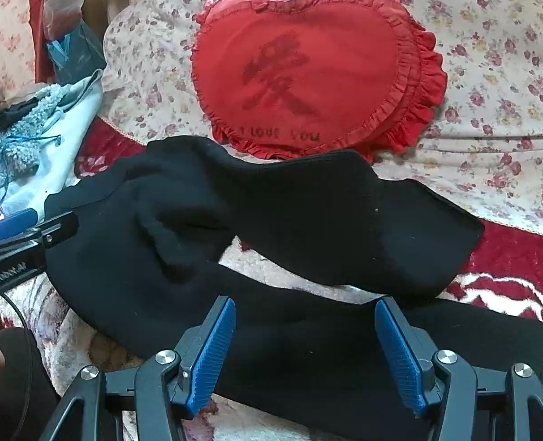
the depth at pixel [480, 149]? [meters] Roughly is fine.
Around 0.35 meters.
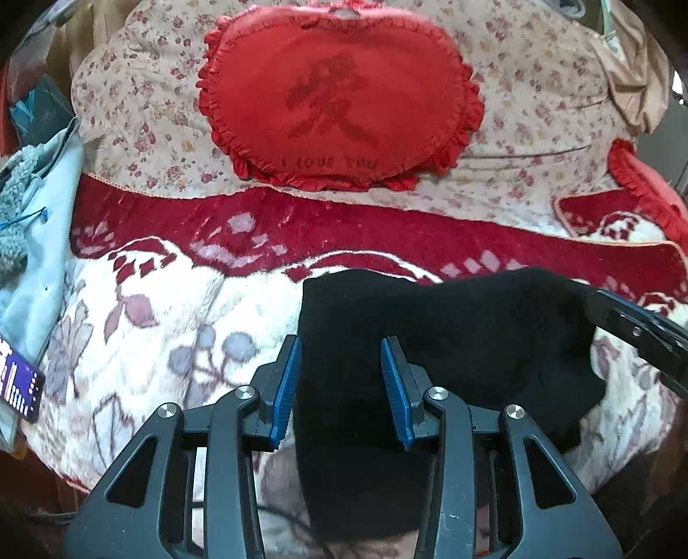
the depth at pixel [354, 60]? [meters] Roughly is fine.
Around 0.25 meters.
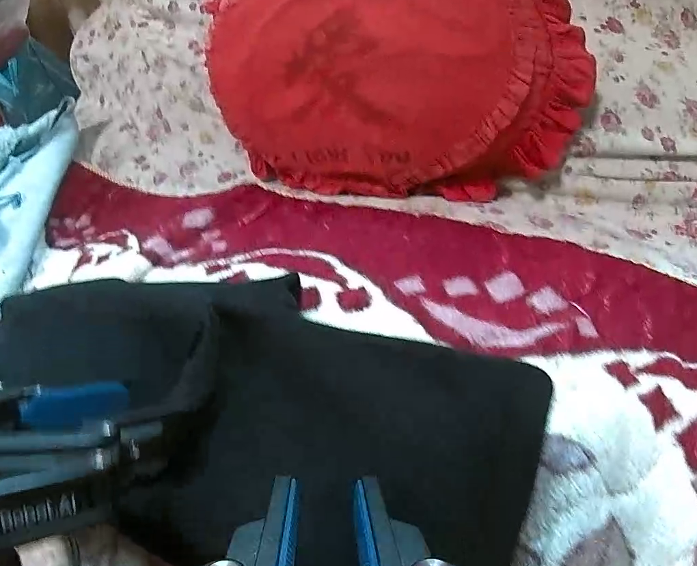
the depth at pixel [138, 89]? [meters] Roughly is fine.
Around 0.65 meters.
